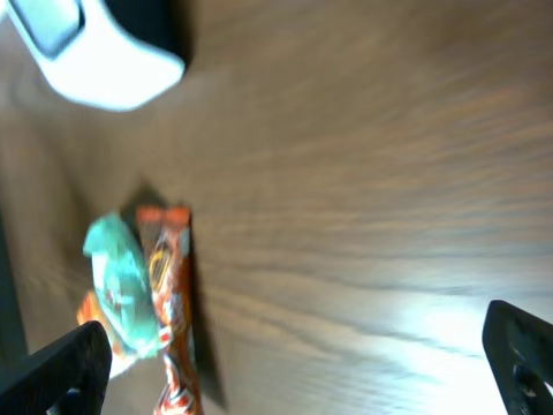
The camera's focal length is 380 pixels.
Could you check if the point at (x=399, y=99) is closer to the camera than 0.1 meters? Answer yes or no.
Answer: No.
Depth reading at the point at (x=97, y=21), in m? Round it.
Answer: 0.21
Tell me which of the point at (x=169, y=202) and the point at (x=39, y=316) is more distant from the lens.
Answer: point at (x=39, y=316)
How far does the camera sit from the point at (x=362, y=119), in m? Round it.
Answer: 0.19
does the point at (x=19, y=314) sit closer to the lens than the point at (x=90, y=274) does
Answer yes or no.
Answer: No.
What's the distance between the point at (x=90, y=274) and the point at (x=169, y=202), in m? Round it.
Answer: 0.18
